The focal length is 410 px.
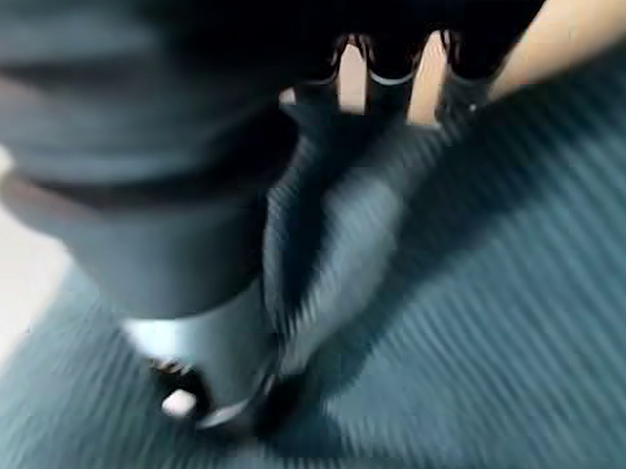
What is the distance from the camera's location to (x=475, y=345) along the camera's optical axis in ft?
0.21

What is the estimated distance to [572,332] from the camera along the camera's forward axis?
0.184 ft

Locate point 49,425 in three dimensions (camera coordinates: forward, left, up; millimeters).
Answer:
(84, 56, -41)

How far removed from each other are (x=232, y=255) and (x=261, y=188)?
0.01 metres

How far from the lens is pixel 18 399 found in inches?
3.80

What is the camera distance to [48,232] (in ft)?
0.19

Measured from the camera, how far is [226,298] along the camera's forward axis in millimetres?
71

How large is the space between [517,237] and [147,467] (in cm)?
7.2

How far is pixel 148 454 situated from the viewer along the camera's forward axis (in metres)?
0.07

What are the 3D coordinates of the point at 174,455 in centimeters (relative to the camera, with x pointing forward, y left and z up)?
(7.1, 2.5, -4.0)

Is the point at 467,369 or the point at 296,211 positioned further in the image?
the point at 296,211

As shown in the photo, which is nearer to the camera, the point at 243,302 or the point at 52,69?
the point at 52,69

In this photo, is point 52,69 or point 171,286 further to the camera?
point 171,286

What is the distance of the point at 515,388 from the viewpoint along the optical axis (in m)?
0.06

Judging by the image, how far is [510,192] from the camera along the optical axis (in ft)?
0.21

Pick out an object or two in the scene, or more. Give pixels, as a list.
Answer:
- cushion (528, 306)

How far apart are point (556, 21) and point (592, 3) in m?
0.01

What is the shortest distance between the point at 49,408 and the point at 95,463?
1.6 centimetres
